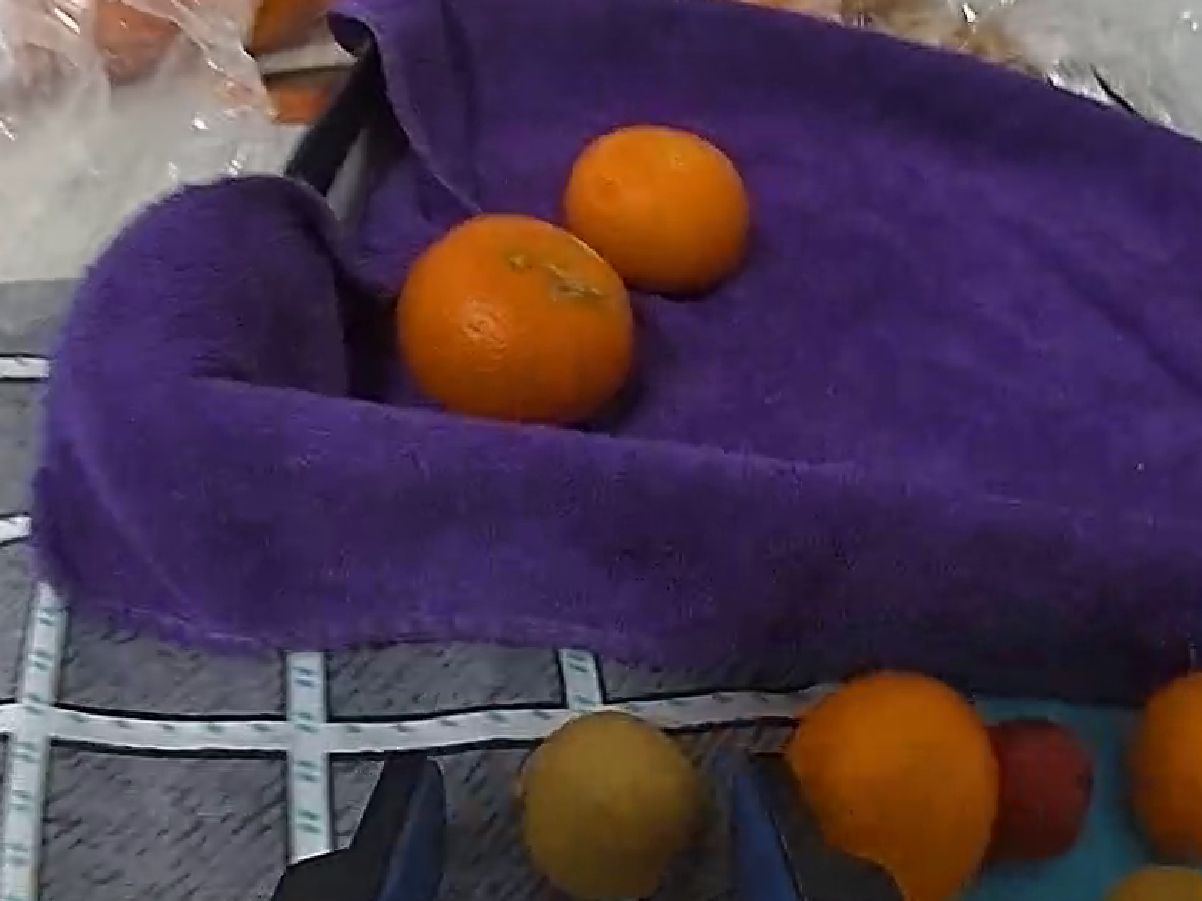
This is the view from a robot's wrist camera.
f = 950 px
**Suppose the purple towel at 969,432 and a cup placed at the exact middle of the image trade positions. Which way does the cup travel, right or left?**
Right

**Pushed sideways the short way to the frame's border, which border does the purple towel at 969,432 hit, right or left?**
Right

